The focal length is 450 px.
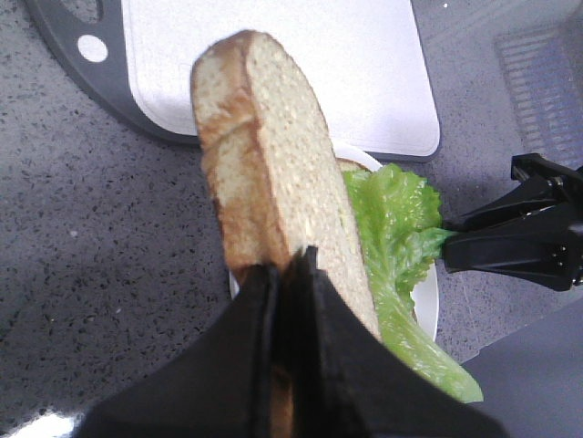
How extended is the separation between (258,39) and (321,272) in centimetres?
7.3

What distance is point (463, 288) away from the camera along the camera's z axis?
0.410 metres

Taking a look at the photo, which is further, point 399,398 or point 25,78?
point 25,78

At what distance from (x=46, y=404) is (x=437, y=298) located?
0.268 meters

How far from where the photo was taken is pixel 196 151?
0.272 m

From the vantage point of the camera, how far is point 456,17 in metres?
0.549

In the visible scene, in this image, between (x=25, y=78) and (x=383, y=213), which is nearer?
(x=25, y=78)

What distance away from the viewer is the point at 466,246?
0.283 m

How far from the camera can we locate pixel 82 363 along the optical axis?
20.6 cm

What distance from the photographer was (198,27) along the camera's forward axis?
290 mm

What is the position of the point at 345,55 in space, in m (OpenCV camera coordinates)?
(0.045, -0.121, 0.380)

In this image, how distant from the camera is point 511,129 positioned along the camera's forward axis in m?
0.563

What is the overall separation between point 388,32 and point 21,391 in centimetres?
39.8

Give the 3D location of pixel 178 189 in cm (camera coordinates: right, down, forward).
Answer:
(-6.6, -0.5, 25.8)

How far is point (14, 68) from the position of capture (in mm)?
219

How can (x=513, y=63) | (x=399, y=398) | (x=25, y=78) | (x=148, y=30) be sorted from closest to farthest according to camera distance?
(x=399, y=398)
(x=25, y=78)
(x=148, y=30)
(x=513, y=63)

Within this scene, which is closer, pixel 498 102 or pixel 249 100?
pixel 249 100

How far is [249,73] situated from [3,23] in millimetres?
170

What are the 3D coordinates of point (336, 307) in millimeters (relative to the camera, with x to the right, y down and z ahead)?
(10, 24, 97)

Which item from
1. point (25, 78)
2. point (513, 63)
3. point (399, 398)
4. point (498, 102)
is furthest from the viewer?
point (513, 63)

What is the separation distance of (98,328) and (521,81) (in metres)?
0.622

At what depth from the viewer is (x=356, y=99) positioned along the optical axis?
1.229ft

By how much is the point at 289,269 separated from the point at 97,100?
17.4cm
